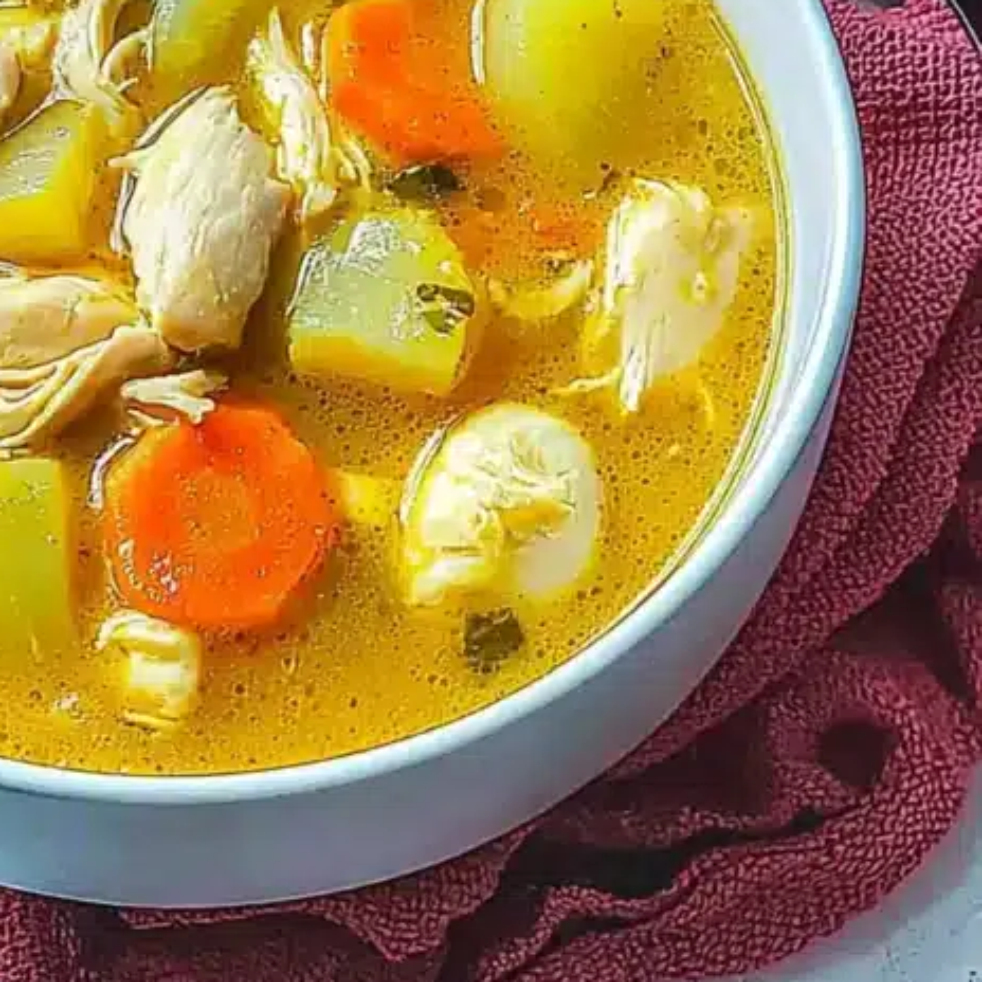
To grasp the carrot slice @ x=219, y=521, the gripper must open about 1.1 in.
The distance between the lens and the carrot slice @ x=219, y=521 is 18.7 in.
